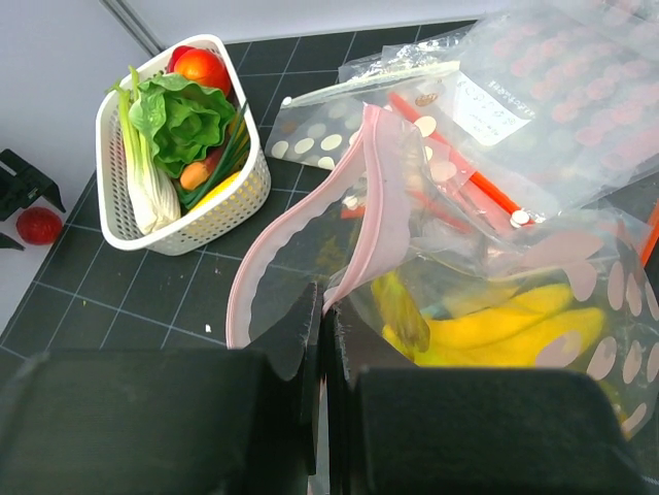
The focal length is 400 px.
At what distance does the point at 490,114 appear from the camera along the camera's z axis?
1.533 ft

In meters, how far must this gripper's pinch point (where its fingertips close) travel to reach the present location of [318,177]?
0.403

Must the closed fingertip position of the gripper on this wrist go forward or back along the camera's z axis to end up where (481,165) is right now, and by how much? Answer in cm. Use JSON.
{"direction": "forward", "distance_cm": 29.5}

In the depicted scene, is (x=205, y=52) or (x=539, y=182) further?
(x=205, y=52)

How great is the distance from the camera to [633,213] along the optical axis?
37.5cm

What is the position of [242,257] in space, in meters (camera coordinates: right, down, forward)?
(-0.115, 0.013, 0.526)

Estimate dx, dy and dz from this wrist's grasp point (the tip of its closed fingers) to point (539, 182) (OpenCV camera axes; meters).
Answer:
(0.219, -0.085, 0.267)

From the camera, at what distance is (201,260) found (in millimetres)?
548

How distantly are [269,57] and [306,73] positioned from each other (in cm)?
9.8

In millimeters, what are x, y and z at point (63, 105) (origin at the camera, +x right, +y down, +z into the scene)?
(-480, -253, 714)

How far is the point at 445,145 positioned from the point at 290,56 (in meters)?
0.351

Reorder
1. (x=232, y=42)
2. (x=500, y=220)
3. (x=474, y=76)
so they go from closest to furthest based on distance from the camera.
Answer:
(x=500, y=220) < (x=474, y=76) < (x=232, y=42)

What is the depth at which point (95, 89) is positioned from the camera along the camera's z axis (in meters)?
0.759

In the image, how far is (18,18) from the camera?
0.637 meters

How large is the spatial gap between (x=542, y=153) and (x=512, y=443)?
46.8cm

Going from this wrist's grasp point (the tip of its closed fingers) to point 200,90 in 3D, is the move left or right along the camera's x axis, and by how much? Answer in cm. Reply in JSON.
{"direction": "left", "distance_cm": 15.2}

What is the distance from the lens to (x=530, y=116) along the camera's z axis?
0.451 m

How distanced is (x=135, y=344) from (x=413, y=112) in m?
0.464

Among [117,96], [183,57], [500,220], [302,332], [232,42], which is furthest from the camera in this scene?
[232,42]

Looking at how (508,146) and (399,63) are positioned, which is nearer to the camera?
(508,146)

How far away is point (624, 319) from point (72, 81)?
0.882 meters

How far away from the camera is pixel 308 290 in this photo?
13.3 cm

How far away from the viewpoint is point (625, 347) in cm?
31.4

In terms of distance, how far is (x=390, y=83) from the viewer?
0.537m

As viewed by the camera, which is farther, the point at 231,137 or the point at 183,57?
the point at 183,57

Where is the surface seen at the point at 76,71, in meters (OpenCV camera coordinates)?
(-0.462, -0.318, 0.725)

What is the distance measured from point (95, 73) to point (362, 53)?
517 mm
